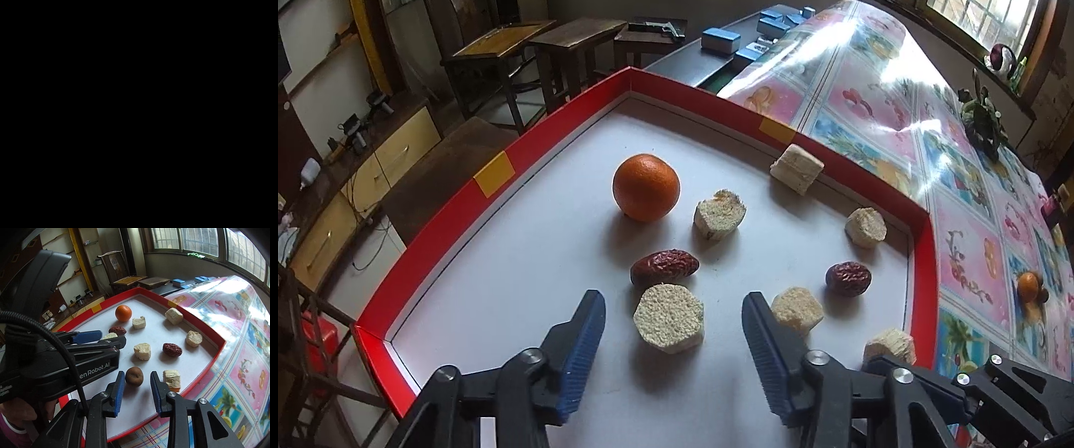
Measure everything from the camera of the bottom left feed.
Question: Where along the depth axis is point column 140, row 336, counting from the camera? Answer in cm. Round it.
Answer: 18 cm

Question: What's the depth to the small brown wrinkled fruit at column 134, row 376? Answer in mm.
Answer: 119 mm

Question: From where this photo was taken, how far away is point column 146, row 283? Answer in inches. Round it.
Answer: 43 in

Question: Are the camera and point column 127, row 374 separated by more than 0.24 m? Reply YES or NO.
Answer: NO

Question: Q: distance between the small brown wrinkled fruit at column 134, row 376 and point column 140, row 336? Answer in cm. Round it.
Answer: 8 cm

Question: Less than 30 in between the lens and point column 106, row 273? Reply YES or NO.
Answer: NO

